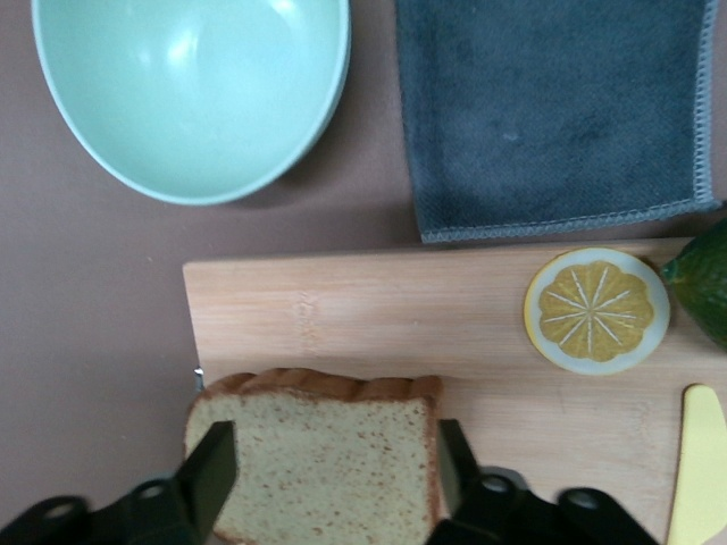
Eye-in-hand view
Measured left/right from the fingertips, the pale mint-green bowl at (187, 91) sits 0.08 m left.
In the tool frame, the round yellow lemon slice is offset from the fingertips by 0.11 m right, 0.04 m up and 0.03 m forward.
Relative to the jaws and in their own frame, the folded dark grey cloth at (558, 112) is 0.09 m right, 0.13 m up and 0.04 m forward.
If you compare the wooden cutting board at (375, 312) and the pale yellow knife, the one nearest the gripper jaws is the wooden cutting board.
Ignoring sideways offset, the pale mint-green bowl is ahead of the fingertips along the gripper's pointing direction by 0.07 m.
